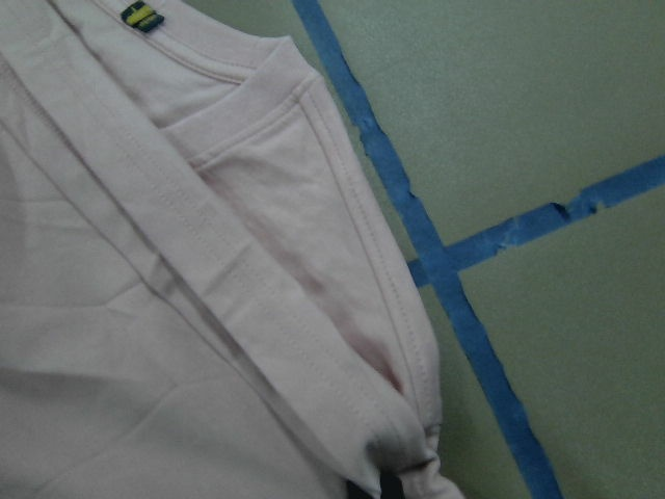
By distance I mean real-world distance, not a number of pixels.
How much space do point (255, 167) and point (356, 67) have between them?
59 millimetres

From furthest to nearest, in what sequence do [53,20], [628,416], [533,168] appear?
[53,20]
[533,168]
[628,416]

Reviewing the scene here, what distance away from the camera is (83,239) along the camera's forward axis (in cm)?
18.0

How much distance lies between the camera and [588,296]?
164 mm

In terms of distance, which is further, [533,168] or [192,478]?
[533,168]

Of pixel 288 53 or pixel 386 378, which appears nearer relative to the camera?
pixel 386 378

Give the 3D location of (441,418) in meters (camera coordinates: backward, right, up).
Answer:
(-0.154, 0.034, -0.055)

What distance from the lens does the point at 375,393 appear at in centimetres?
15.2

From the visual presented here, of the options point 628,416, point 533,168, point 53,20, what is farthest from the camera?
point 53,20

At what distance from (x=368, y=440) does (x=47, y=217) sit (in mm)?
144

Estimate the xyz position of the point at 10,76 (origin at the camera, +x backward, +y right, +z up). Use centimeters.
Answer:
(-20.3, -13.7, 7.3)

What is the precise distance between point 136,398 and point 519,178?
15.5 centimetres

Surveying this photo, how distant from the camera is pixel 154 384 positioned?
163 mm

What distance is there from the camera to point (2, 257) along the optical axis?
18.1 cm

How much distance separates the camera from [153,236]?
0.18 metres

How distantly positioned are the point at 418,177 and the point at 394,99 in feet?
0.11

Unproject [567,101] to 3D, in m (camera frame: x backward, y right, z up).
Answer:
(-0.182, 0.089, 0.056)

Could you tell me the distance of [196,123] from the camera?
18.9cm

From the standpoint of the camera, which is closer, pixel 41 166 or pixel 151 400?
pixel 151 400

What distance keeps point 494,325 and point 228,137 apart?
0.394ft

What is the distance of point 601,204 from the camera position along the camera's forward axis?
0.562ft

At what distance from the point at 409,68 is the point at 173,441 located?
0.16 m

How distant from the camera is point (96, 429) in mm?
163
